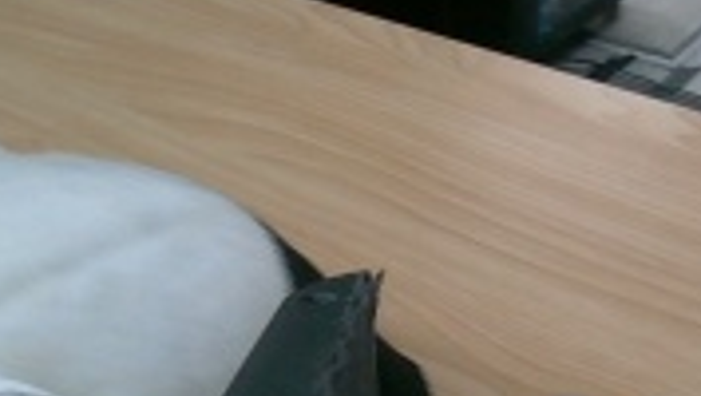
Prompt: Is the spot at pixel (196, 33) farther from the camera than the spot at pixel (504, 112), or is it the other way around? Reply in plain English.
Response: The spot at pixel (196, 33) is further away.

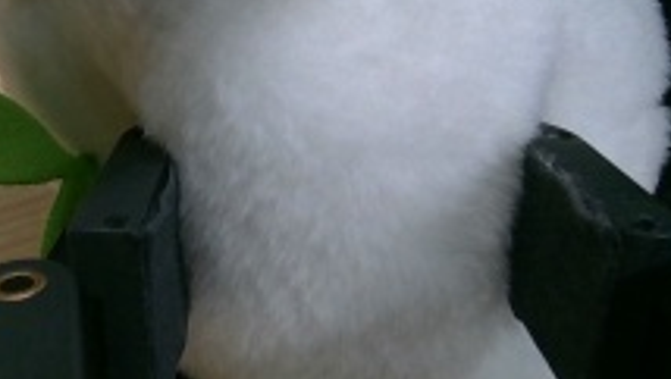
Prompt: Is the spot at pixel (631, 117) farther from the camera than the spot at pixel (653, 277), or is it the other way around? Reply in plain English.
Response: The spot at pixel (631, 117) is further away.

